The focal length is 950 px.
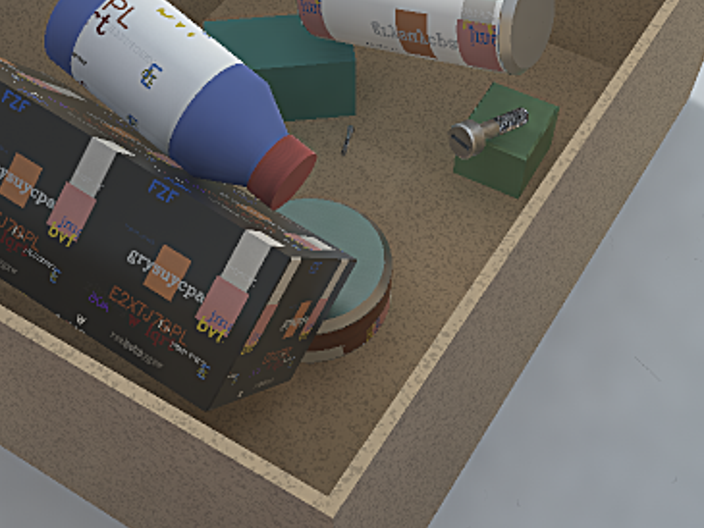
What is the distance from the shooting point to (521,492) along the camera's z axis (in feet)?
1.438

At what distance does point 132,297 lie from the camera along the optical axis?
1.184ft

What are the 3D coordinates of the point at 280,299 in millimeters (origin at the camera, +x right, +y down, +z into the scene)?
(-27, 14, 361)

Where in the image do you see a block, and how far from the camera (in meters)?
[512, 147], 0.518 meters

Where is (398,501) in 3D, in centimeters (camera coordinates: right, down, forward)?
(1.6, 8.5, 33.3)

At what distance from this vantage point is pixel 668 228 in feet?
1.744

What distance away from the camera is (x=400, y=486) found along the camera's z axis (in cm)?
32.3

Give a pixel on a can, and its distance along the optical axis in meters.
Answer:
(427, 4), 0.477 meters

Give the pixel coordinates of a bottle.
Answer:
(174,85)

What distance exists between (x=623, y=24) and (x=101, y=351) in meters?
0.359

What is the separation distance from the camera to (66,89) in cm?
46.2

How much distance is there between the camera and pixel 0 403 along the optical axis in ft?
1.261

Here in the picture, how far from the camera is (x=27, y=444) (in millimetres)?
416

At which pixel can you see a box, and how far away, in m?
(95, 220), 0.365 m

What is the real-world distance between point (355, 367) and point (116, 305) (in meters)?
0.151

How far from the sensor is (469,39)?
46.9 cm
